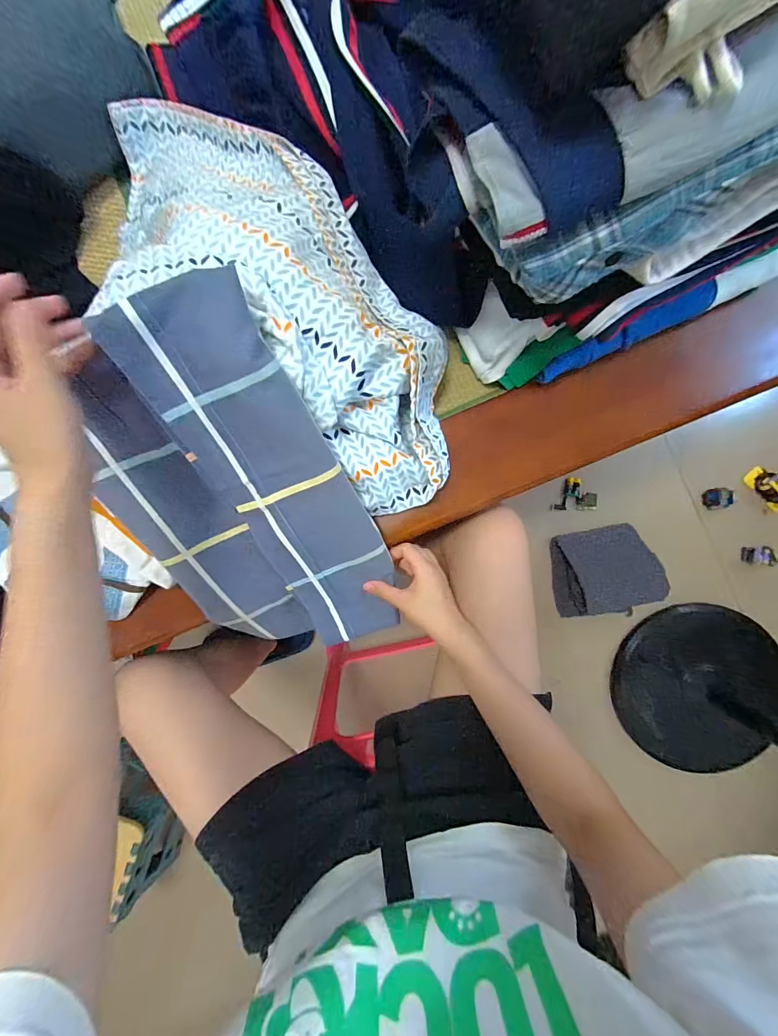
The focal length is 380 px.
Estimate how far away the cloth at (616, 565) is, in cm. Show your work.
Endpoints: (551, 575), (666, 575)
Real span: about 25.9 cm
Span in pixels = 666 - 551 = 115 px
Depth = focal length * real span / span in pixels = 380 * 25.9 / 115 = 85.6 cm
